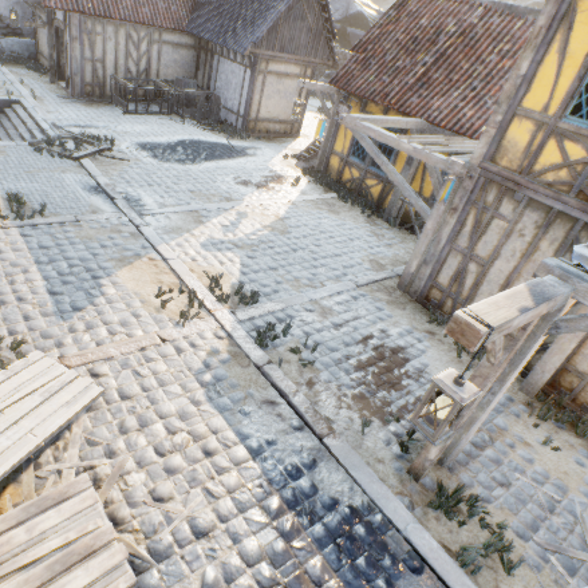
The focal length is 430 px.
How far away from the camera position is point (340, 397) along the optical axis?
6534 millimetres

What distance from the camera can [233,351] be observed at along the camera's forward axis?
673 cm

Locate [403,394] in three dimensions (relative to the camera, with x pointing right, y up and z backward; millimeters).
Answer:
(1699, -1585, -6953)

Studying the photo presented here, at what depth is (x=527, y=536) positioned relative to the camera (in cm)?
544

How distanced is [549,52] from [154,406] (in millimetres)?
7788

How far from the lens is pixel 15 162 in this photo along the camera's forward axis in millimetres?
10342

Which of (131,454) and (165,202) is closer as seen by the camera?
(131,454)

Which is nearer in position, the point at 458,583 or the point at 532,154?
the point at 458,583

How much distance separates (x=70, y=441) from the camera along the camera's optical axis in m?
4.75

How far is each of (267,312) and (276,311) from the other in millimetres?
207

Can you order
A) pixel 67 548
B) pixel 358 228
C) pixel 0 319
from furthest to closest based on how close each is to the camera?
pixel 358 228, pixel 0 319, pixel 67 548

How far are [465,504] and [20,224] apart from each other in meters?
8.92

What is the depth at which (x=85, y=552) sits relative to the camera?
3.69 m

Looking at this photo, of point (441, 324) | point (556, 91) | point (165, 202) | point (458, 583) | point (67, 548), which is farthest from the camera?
point (165, 202)

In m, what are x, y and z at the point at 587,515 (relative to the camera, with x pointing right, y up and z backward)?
(3.79, -2.89, -5.96)

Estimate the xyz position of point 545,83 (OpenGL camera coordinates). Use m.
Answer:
(3.86, 3.26, -6.96)

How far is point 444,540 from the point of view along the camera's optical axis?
5.09 m

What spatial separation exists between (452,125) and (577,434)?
742 centimetres

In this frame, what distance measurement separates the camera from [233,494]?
4813mm

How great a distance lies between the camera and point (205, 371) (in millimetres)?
6221

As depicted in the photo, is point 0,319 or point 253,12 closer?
point 0,319

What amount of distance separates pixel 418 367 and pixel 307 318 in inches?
82.8

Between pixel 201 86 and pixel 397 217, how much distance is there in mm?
11469
